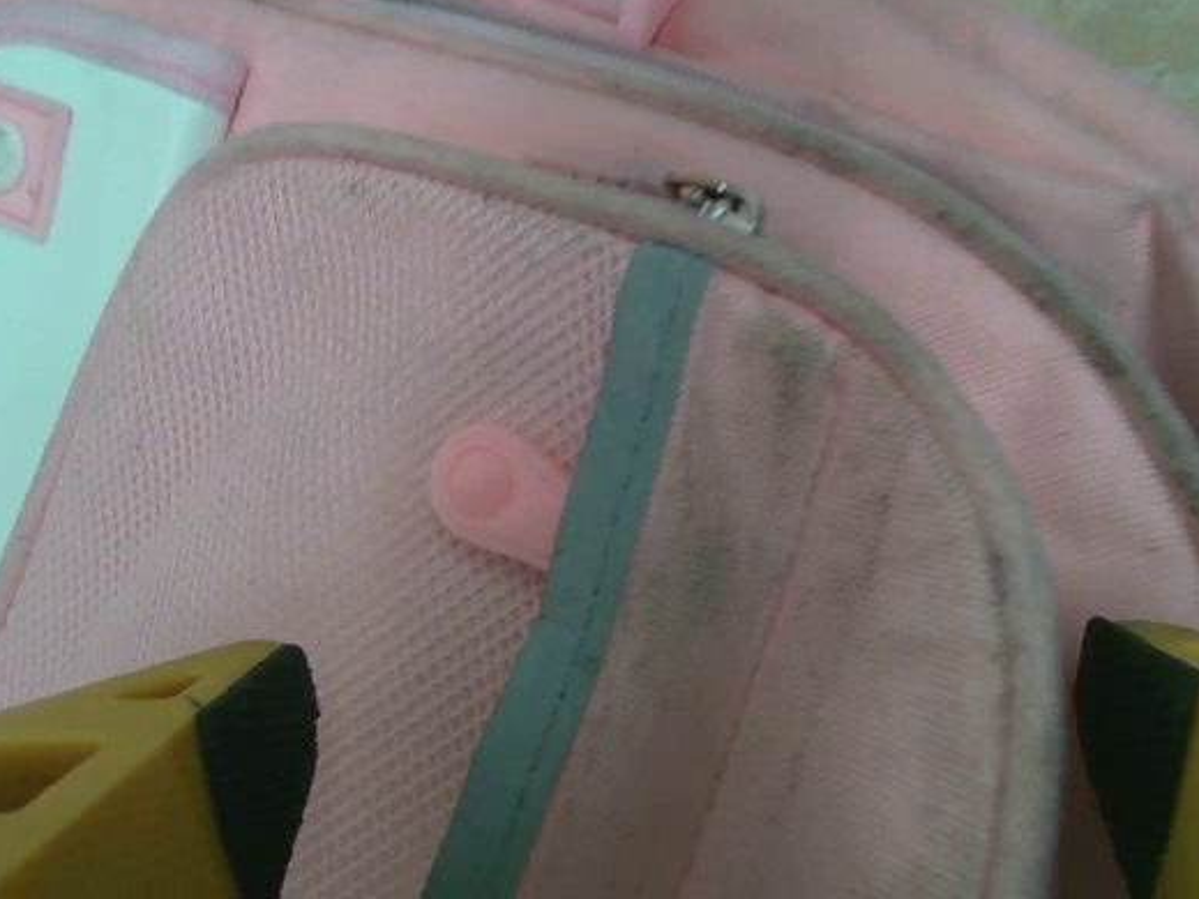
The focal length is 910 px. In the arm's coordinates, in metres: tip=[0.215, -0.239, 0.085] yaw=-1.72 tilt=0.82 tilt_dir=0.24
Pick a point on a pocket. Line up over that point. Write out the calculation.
Pocket: at (367, 393)
Going straight down, the gripper lands at: (703, 680)
Error right in the image ~ -0.037 m
Error up in the image ~ 0.031 m
Image right, in the arm's axes = (cos(yaw), sin(yaw)) = (cos(-1.72), sin(-1.72)) = (-0.149, -0.989)
Image up, in the arm's axes = (-sin(yaw), cos(yaw)) = (0.989, -0.149)
Move = error right * image right + error up * image up = -0.037 * (-0.149, -0.989) + 0.031 * (0.989, -0.149) = (0.036, 0.032) m
New position = tip + move = (0.215, -0.239) + (0.036, 0.032) = (0.251, -0.207) m
Distance to move = sqrt(0.036**2 + 0.032**2) = 0.048 m
Already lined up (within 0.02 m)? 0.048 >= 0.02, so no
